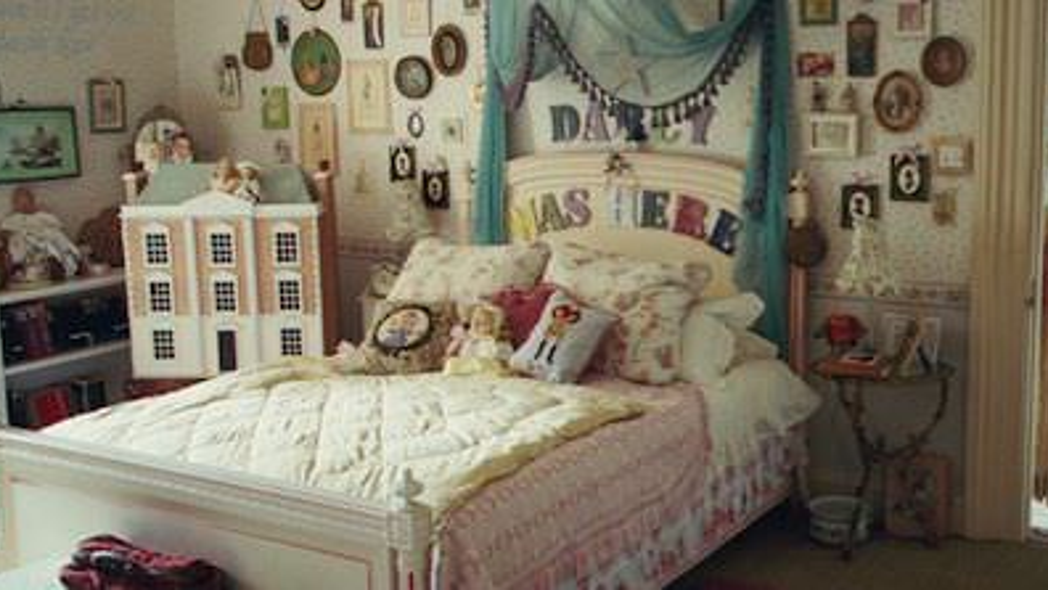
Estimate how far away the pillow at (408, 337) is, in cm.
444.1
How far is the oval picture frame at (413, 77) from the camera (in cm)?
527.3
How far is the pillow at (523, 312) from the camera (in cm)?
436.3
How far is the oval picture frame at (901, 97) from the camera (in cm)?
434.8
